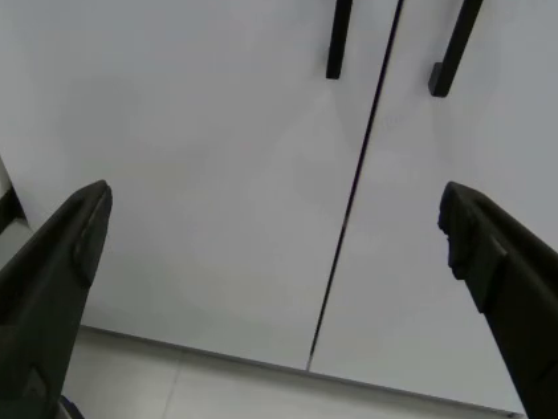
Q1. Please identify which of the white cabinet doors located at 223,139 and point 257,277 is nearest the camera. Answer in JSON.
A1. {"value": "white cabinet doors located at 223,139"}

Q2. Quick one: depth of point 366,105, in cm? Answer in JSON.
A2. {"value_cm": 37.1}

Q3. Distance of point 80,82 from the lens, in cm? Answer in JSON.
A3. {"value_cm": 38.5}

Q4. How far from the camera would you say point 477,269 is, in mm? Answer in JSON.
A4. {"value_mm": 106}

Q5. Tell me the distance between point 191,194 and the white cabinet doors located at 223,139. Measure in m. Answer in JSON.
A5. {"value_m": 0.085}

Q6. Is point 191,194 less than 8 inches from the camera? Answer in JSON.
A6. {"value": false}

